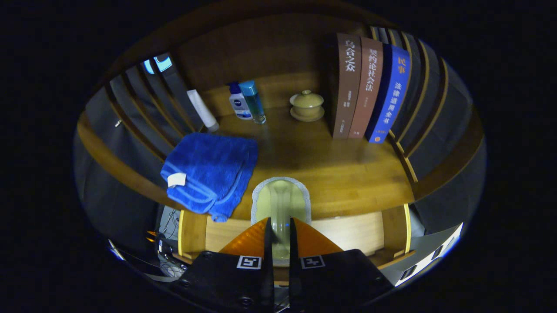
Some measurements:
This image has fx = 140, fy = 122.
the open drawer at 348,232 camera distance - 0.278m
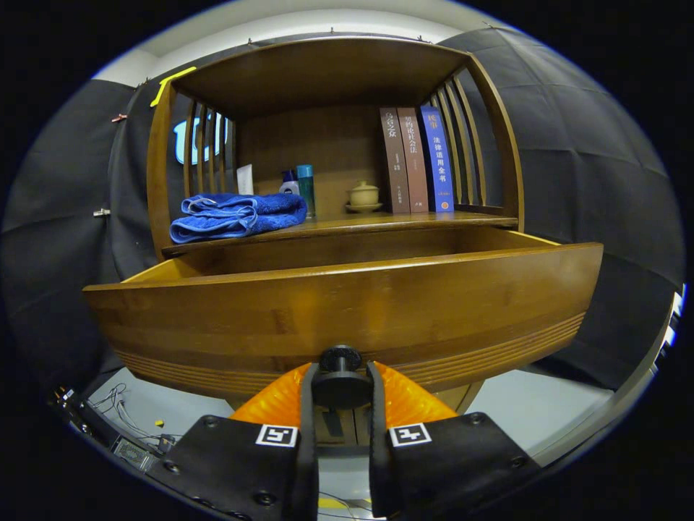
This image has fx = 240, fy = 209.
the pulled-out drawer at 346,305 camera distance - 0.133m
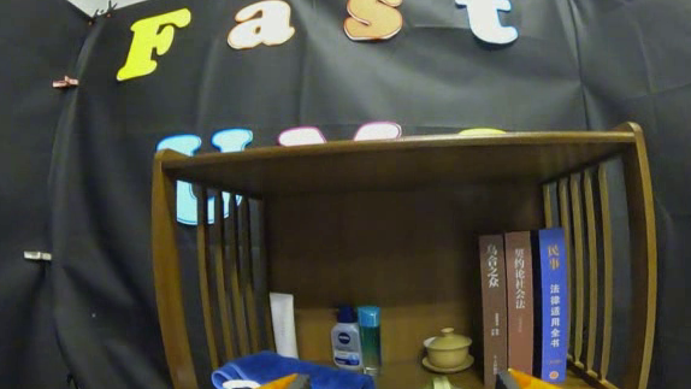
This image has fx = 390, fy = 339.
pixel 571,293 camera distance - 0.500m
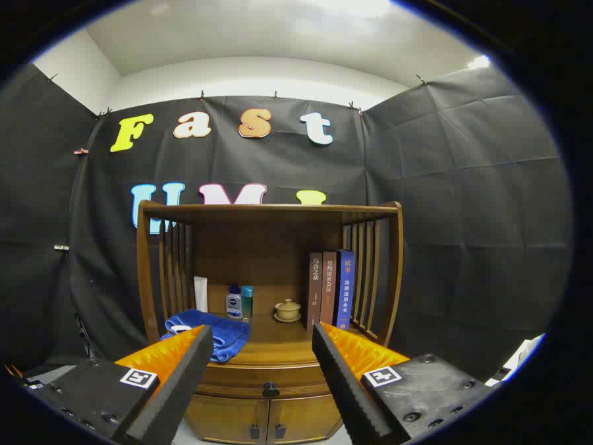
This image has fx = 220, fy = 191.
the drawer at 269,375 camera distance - 0.339m
